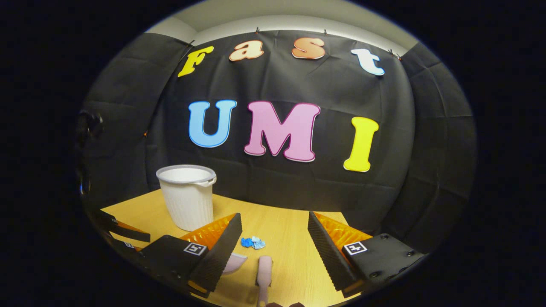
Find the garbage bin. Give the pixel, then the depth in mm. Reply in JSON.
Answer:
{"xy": [187, 195], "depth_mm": 323}

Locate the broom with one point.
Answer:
[264,268]

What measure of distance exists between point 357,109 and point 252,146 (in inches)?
22.48

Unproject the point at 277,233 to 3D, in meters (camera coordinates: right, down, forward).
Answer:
(0.012, 0.324, 0.438)

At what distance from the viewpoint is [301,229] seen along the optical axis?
1.541 ft

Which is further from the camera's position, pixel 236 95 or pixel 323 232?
pixel 236 95

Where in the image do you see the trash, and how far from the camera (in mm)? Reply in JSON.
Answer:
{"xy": [249, 242], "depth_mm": 343}

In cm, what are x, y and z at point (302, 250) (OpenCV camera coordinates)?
(9.4, 35.1, 34.6)

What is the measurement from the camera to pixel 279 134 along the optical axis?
24.08 inches

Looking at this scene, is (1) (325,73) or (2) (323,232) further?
(1) (325,73)

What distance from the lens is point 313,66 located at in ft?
1.878

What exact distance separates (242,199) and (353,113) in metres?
0.769

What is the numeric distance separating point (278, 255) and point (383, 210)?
70.7 cm

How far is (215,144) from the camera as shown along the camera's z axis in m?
0.678

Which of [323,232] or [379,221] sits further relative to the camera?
[379,221]

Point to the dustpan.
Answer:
(233,262)

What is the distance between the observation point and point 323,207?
0.629 m

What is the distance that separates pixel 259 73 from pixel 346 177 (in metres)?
0.763

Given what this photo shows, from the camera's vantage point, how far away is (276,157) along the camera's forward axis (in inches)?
24.87

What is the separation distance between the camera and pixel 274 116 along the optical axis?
0.608 m

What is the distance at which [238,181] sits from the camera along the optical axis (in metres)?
0.677
